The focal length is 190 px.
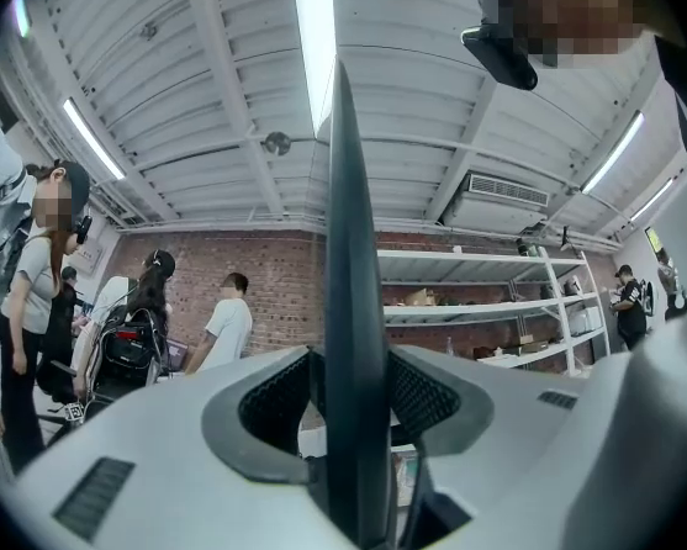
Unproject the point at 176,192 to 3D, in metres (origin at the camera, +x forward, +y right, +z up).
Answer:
(2.015, -2.436, 1.141)

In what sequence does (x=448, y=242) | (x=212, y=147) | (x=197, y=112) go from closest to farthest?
1. (x=197, y=112)
2. (x=212, y=147)
3. (x=448, y=242)

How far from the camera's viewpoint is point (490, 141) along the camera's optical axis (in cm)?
125.3

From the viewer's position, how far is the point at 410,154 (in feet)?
5.139

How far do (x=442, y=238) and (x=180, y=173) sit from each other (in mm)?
3455

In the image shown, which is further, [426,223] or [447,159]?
[426,223]

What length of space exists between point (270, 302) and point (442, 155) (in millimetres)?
2329

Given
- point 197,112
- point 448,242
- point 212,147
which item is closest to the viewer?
point 197,112

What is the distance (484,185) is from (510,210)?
1.869ft

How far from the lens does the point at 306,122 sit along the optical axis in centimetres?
131.4

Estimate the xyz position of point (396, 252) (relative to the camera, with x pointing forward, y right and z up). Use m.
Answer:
(1.334, 0.391, 0.165)

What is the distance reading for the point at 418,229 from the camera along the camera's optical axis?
6.984ft

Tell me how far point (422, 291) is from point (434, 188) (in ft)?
4.382

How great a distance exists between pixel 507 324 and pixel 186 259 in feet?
13.308

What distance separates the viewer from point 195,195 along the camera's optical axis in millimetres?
2097

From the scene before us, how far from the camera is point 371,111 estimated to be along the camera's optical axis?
47.36 inches

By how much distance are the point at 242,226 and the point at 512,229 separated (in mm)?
3648

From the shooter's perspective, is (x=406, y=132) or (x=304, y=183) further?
(x=304, y=183)

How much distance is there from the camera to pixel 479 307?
1165 mm

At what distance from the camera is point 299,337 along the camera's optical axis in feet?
5.713

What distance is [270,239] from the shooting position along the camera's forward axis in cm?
216.1

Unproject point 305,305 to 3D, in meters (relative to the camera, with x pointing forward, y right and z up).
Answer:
(1.861, -0.385, -0.309)

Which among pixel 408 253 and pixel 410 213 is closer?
pixel 408 253
